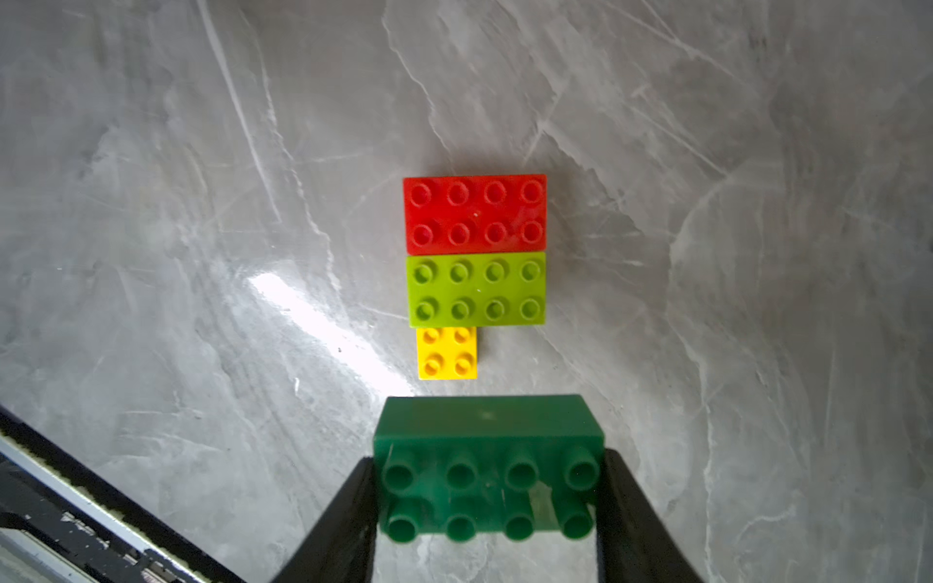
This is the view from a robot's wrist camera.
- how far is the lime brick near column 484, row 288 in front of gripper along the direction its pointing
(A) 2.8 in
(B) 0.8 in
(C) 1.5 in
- (A) 2.8 in
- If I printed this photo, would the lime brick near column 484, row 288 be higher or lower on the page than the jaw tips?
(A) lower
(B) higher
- (B) higher
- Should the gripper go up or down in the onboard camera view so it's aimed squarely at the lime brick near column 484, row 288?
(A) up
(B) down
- (A) up
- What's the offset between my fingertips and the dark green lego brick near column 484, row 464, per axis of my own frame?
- Right: 0.2 in, then up: 0.3 in, then back: 0.1 in.
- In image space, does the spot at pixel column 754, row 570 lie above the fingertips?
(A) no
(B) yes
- (A) no
